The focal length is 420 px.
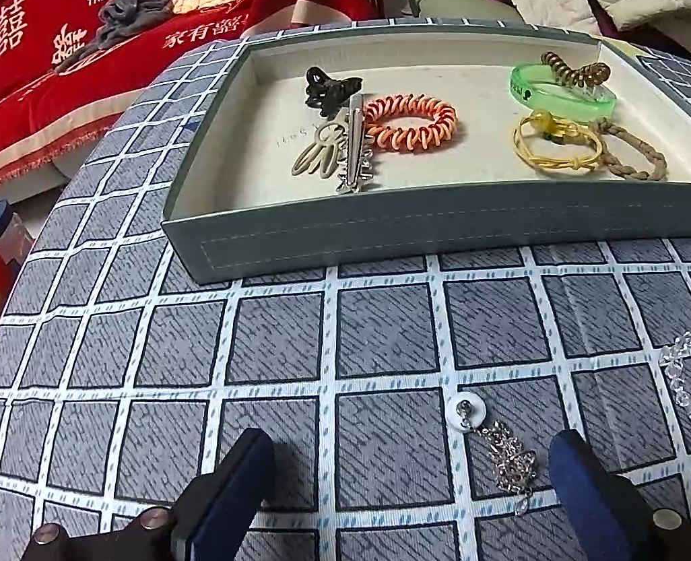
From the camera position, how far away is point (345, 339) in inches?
5.62

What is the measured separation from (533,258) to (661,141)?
0.172 metres

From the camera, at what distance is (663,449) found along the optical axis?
0.322 ft

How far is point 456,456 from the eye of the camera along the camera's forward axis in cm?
11.1

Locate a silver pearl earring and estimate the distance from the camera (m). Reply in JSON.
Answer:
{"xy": [496, 448], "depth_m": 0.111}

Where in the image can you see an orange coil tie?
(411, 121)

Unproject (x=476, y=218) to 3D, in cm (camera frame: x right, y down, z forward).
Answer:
(4.8, -2.4, 14.7)

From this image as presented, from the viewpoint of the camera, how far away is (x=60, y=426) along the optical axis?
0.133m

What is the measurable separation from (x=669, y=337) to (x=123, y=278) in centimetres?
23.9

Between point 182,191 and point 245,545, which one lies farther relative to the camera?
point 182,191

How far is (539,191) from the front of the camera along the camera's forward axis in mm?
136

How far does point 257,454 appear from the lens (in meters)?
0.104

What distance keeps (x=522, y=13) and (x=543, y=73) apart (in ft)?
1.470

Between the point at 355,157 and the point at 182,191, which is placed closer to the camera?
the point at 182,191

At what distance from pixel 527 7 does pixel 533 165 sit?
59.0cm

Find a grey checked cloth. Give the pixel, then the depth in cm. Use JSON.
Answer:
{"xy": [285, 347], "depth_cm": 14.4}

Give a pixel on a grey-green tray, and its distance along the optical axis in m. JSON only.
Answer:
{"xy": [458, 242], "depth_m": 0.158}

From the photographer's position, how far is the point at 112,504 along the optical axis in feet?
0.365

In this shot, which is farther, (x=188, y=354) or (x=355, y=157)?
(x=355, y=157)

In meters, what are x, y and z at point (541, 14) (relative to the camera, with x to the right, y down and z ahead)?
(0.302, -0.459, 0.536)

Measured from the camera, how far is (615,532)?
2.26 inches
